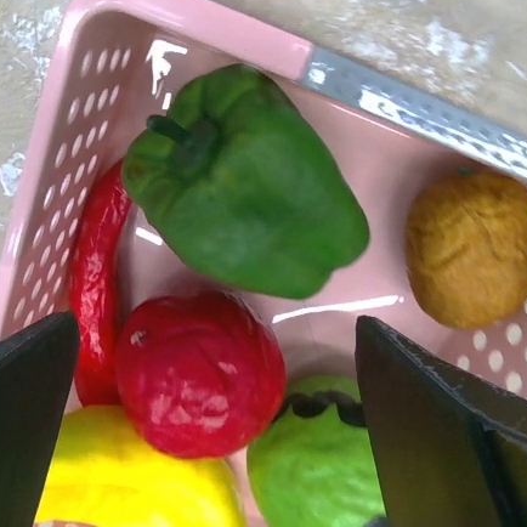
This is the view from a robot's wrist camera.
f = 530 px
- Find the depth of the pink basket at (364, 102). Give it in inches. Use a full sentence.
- Looking through the camera, the pink basket at (364, 102) is about 5.8 inches away.
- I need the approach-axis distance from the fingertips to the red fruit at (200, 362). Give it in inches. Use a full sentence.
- Counting only the direction the gripper points, the red fruit at (200, 362) is ahead of the jaw tips by 0.7 inches.
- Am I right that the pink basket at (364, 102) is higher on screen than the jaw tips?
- Yep.
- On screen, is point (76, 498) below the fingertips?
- Yep.
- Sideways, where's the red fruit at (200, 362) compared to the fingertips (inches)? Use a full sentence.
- The TCP must translate sideways to align with the red fruit at (200, 362), by 0.3 inches left.
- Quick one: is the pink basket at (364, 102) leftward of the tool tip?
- nope
